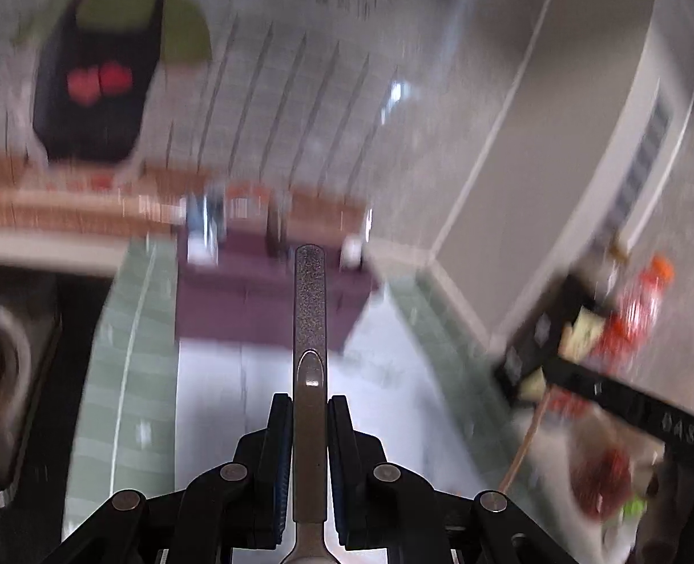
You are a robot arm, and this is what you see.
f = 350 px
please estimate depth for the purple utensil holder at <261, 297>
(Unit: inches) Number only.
12.2
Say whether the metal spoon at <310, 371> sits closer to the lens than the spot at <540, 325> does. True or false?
true
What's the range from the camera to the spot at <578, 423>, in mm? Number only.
443
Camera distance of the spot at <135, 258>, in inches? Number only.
14.9
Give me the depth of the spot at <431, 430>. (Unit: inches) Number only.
14.0
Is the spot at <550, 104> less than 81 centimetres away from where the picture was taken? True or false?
true
